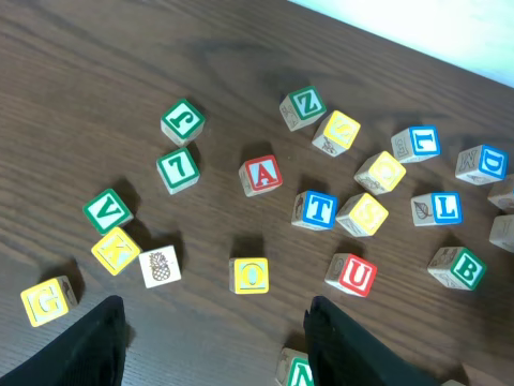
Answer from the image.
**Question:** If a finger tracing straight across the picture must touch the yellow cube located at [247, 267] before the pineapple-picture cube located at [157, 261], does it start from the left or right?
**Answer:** right

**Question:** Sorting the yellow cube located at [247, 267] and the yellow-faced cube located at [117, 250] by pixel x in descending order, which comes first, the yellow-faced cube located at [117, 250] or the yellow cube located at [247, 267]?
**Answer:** the yellow cube

